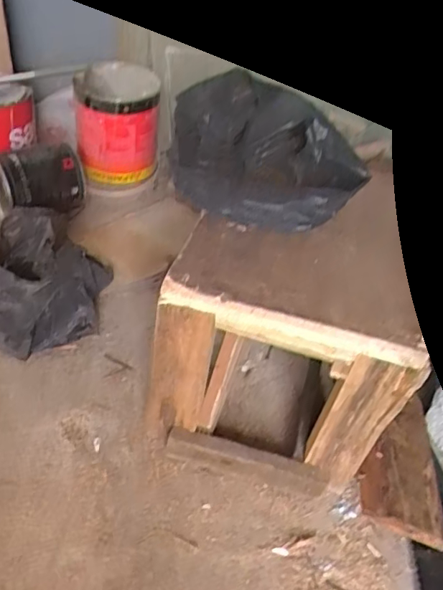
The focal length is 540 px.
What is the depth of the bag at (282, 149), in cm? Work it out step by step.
Edges: (171, 174), (370, 174)
True size ≈ 20.5 cm
Size in the image = 370 - 171 = 199 px
Distance = focal length · true size / size in the image = 540 · 20.5 / 199 = 55.6 cm
